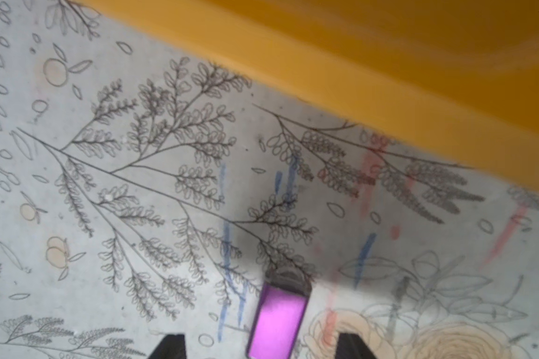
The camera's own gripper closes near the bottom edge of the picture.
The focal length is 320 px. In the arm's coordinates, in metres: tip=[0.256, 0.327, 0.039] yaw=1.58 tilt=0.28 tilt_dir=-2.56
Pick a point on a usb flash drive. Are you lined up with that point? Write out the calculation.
Usb flash drive: pixel (281, 303)
Going straight down, the gripper lands at: (270, 308)
Error right in the picture ≈ 0.004 m
Error up in the picture ≈ 0.002 m
Picture right, in the arm's axes = (cos(yaw), sin(yaw)) = (cos(1.58), sin(1.58)) = (-0.009, 1.000)
Picture up, in the arm's axes = (-sin(yaw), cos(yaw)) = (-1.000, -0.009)
Move = error right · picture right + error up · picture up = 0.004 · (-0.009, 1.000) + 0.002 · (-1.000, -0.009) = (-0.002, 0.004) m
Goal = tip + move = (0.256, 0.327) + (-0.002, 0.004) = (0.254, 0.331) m
Length of the move = √((-0.002)² + 0.004²) = 0.004 m
Lined up (within 0.02 m)? 0.004 < 0.02, so yes
